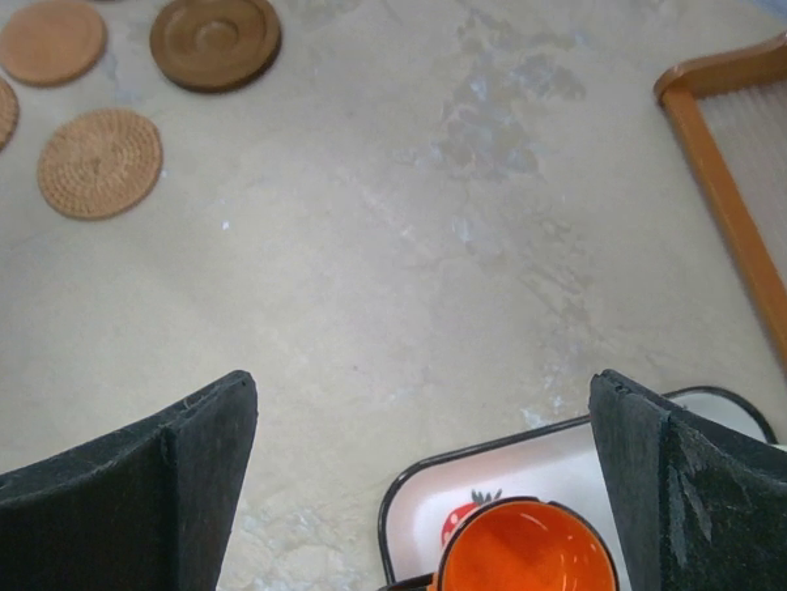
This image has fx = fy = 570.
For alignment with the orange cup at column 523, row 574, is a left correction of the hand required?
[A] Yes
[B] No
Answer:
[B] No
can u tell if the tray at column 539, row 463 is left or right of gripper
[A] left
[B] right
Answer:
[B] right
How far ahead of the fingertips, along the approach axis, is the tray at column 539, row 463?
[A] 24 mm
[B] 44 mm
[C] 81 mm
[D] 13 mm
Answer:
[C] 81 mm
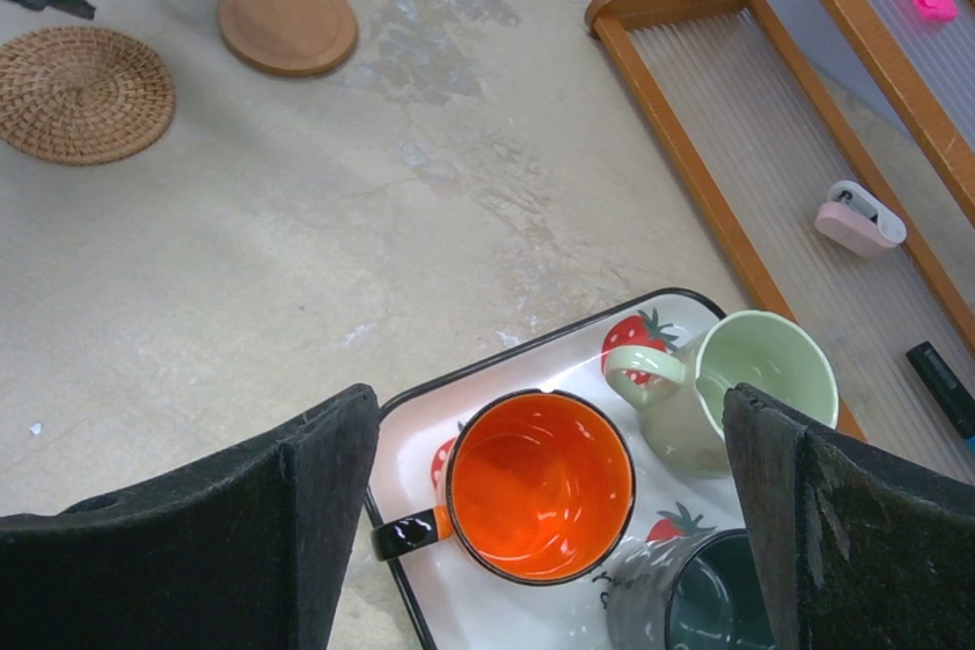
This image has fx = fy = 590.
For alignment with the strawberry tray at column 480, row 612, is a left correction of the hand required?
[A] Yes
[B] No
Answer:
[A] Yes
can u tell if the dark grey-teal cup at column 662, row 581 is left or right of gripper
[A] right
[B] left
Answer:
[A] right
How far ahead of the fingertips, along the approach axis, is the marker at column 958, row 405?
[A] 286 mm
[B] 143 mm
Answer:
[B] 143 mm
